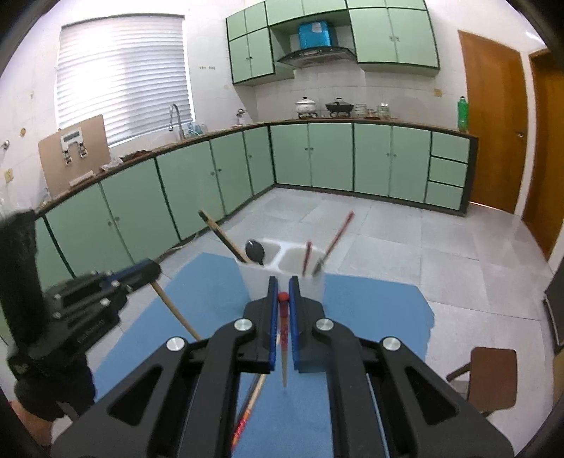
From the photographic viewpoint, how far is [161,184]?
1.337 metres

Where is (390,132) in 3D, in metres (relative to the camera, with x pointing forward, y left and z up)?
(1.585, -0.929, 0.847)

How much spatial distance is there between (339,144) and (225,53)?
1.854 meters

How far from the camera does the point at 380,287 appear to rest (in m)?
0.421

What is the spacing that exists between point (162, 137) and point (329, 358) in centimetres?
219.6

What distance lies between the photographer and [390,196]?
1883 mm

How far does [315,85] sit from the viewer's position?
2142mm

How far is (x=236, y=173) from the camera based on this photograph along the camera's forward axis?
1920 millimetres

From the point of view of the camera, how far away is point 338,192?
2.181 meters

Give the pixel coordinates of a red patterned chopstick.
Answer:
[283,338]

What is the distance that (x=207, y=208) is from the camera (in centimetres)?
170.9

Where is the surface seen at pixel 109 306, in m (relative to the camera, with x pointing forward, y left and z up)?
(0.105, 0.117, -0.051)

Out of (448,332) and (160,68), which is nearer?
(448,332)

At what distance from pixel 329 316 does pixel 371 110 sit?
199.9 centimetres

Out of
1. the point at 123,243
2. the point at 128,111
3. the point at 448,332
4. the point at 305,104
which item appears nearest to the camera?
the point at 448,332

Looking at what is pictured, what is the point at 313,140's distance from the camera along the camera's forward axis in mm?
2022

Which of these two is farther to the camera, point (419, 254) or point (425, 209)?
point (425, 209)

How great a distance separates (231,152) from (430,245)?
1.789 metres
